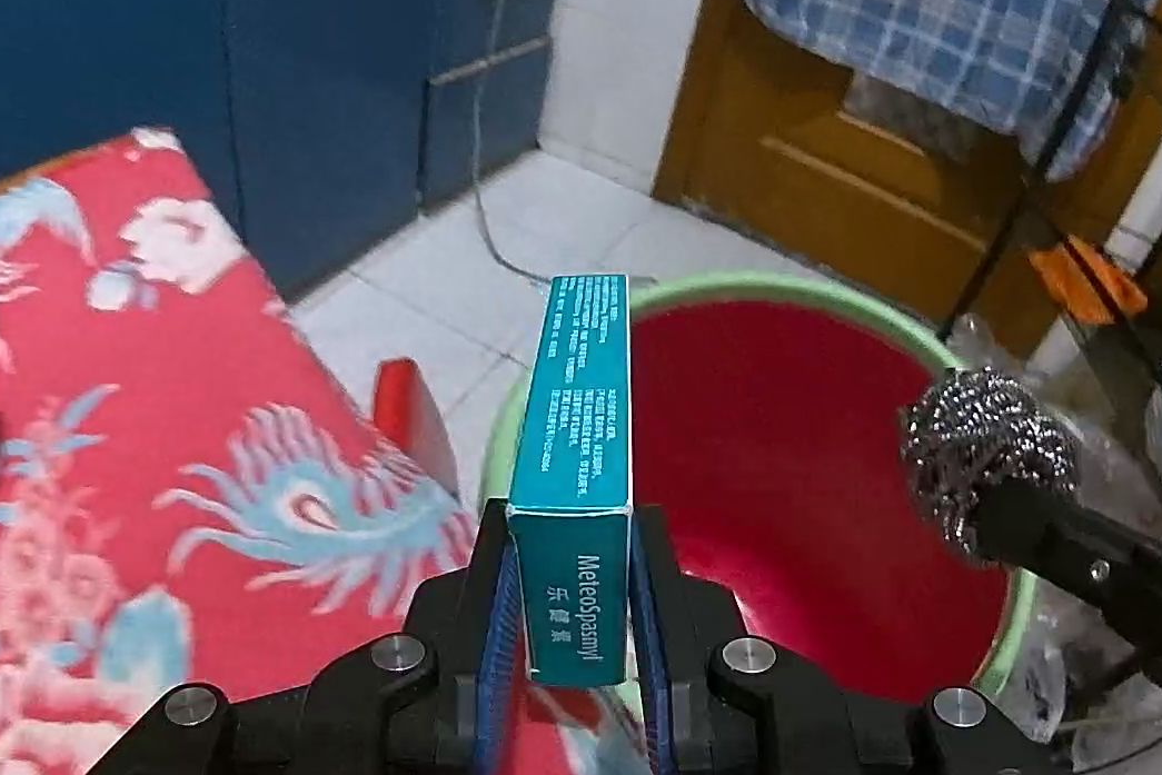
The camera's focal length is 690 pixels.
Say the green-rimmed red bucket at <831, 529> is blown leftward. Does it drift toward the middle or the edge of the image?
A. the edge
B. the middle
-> B
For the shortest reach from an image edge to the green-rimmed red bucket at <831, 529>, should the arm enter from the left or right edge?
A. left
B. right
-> B
